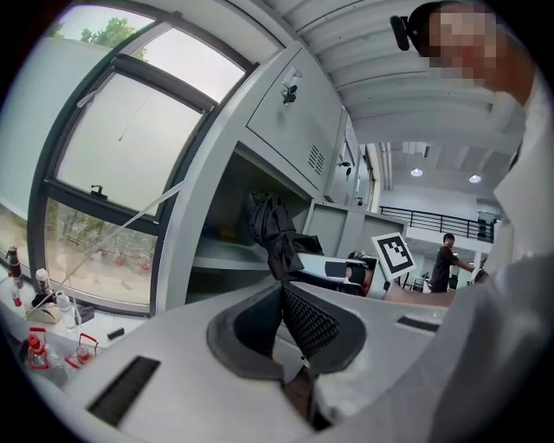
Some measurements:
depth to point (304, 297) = 8.1 cm
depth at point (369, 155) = 393.0 cm
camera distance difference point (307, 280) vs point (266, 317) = 8.1 cm
